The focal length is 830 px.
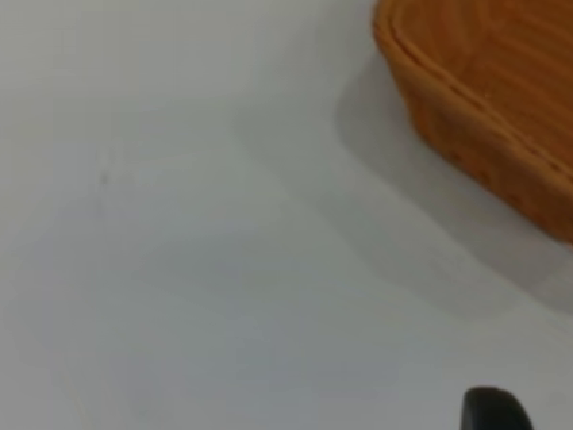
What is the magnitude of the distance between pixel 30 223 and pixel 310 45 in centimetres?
20.0

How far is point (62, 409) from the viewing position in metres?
0.42

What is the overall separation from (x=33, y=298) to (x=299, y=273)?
0.14 meters

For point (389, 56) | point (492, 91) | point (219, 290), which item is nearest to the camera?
point (389, 56)

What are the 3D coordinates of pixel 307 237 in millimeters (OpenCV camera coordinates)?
(12, 13, 466)

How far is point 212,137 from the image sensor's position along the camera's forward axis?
1.618 feet

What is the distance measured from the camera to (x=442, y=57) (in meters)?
0.48

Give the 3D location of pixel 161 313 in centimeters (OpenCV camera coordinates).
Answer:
(-6.7, 5.3, 44.5)

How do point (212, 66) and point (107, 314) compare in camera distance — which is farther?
point (212, 66)

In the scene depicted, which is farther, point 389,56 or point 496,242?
point 496,242

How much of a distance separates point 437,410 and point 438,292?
0.07 meters

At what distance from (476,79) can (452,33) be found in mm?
32

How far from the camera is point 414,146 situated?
0.49m

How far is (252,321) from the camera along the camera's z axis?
0.44 m

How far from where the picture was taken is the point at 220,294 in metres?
0.45

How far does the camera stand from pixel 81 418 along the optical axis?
1.375ft

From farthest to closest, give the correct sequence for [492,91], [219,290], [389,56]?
[492,91] → [219,290] → [389,56]

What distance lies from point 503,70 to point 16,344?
31.7cm

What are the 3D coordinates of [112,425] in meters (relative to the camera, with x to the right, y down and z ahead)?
(-0.087, 0.106, 0.418)

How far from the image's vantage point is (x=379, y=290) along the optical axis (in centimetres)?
45.3

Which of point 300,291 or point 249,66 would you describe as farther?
point 249,66

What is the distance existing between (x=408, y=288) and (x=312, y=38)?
176 millimetres

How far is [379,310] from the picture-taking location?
44.7 centimetres
